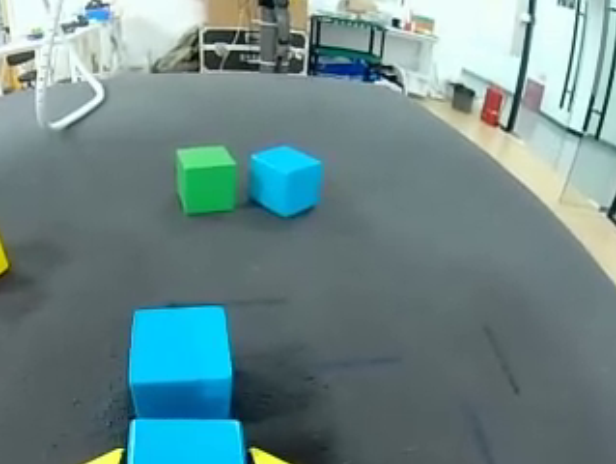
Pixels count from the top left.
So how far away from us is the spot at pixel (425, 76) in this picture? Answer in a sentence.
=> Measured from the camera, the spot at pixel (425, 76) is 173.4 in away.
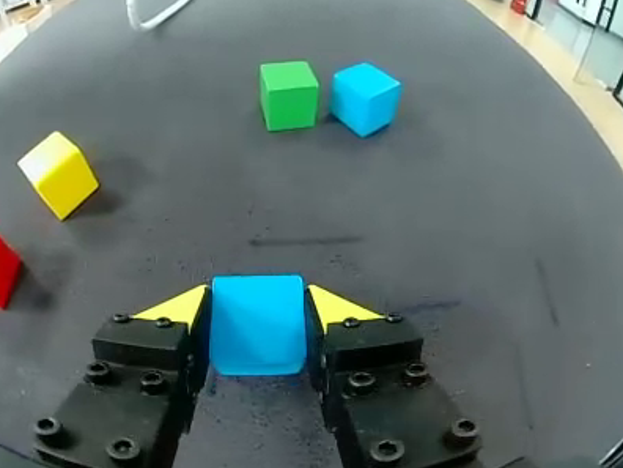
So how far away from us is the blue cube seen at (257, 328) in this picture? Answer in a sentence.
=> Measured from the camera, the blue cube seen at (257, 328) is 3.8 in away.
